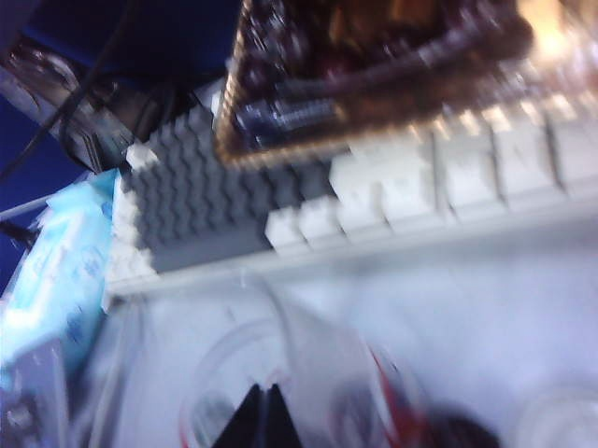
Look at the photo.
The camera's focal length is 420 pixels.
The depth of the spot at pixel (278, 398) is 8.6 centimetres.
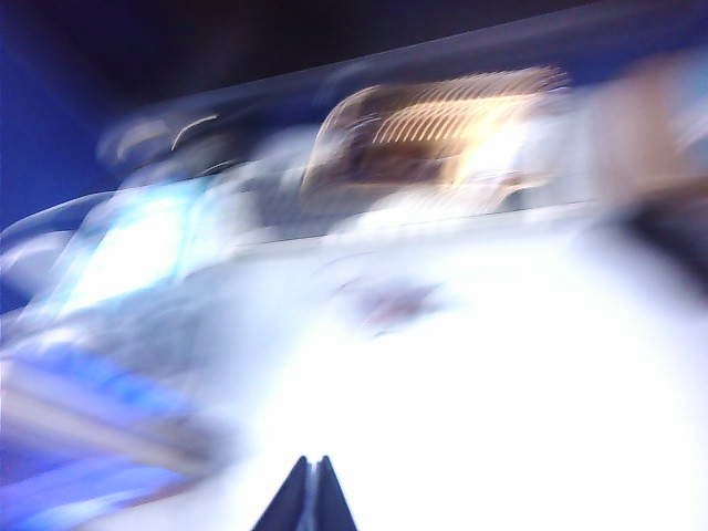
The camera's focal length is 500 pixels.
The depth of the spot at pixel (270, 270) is 63.9 centimetres.
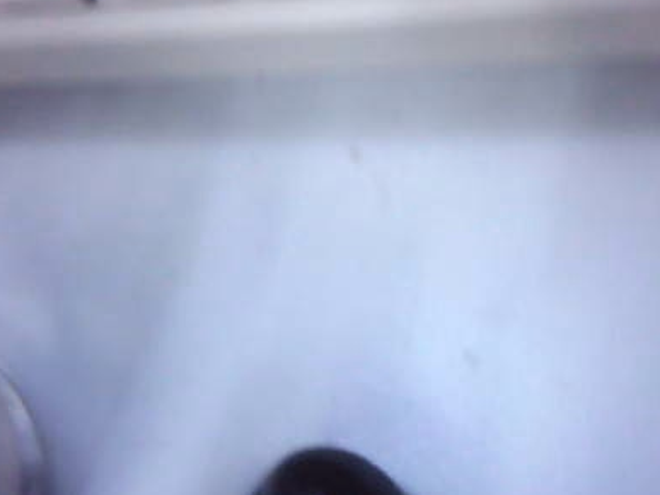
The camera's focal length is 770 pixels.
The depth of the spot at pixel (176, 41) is 12.8 centimetres.
